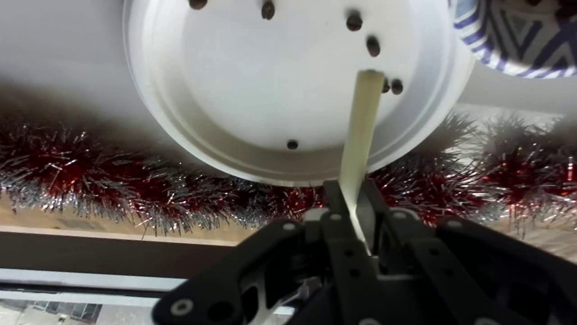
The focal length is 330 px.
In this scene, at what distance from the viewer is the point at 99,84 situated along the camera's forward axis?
0.828 feet

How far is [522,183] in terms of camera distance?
0.925 feet

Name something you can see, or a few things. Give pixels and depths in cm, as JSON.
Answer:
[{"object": "bowl", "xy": [518, 38], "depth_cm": 18.5}, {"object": "white plate", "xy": [270, 90], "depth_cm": 24.8}]

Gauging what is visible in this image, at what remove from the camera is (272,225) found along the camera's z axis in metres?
0.12

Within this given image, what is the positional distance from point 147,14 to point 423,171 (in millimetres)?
244

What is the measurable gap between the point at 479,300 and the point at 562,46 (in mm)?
185

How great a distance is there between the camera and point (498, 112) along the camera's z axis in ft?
0.88

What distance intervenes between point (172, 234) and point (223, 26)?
0.29m

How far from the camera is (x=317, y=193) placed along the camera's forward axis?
0.31 meters

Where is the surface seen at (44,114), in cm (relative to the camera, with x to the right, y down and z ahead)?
(-20.7, -4.2, 27.9)

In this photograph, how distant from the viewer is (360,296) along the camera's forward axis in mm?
78

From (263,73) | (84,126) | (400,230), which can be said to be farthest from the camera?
(84,126)

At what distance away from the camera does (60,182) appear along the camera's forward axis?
280 millimetres

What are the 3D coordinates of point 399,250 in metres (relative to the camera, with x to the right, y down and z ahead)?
(0.036, 0.029, 0.111)

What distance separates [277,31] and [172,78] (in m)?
0.08

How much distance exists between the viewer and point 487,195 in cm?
28.7

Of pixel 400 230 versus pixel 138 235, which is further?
pixel 138 235

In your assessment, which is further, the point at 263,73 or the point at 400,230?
the point at 263,73
